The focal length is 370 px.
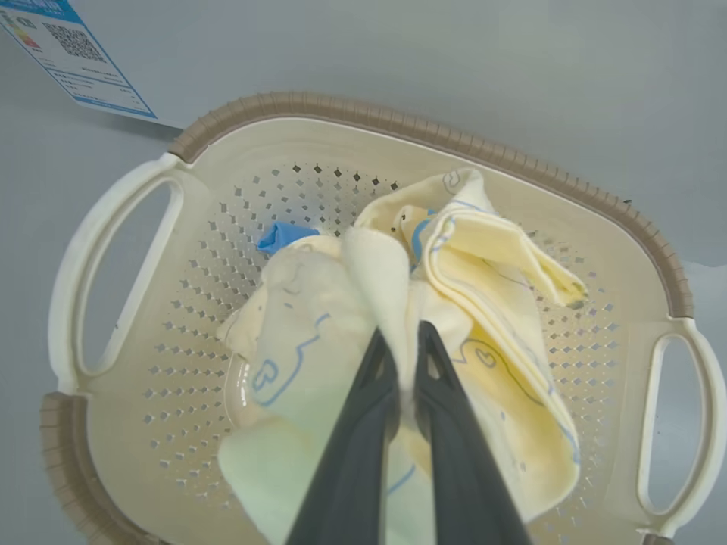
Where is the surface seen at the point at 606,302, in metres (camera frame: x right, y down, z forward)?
(0.132, 0.016, 0.186)

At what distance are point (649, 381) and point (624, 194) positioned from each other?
0.473 feet

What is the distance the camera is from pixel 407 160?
0.19 metres

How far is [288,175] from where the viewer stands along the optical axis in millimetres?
213

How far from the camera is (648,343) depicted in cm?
16.7

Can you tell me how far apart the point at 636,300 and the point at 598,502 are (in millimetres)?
105

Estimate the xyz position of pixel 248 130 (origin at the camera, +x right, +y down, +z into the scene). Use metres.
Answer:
(-0.053, -0.066, 0.181)

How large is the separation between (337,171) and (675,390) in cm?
39.9

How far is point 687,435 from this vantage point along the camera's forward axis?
327 mm

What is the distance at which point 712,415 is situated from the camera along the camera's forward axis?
0.13 metres

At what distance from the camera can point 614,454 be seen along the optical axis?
0.561 ft

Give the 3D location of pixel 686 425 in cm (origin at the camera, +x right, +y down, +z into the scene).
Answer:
(33.0, 15.6, 32.9)

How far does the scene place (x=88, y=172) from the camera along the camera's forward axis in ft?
1.02

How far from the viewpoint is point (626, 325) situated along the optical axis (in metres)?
0.18

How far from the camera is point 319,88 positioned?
19.1 centimetres

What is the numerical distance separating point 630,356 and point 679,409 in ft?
0.85
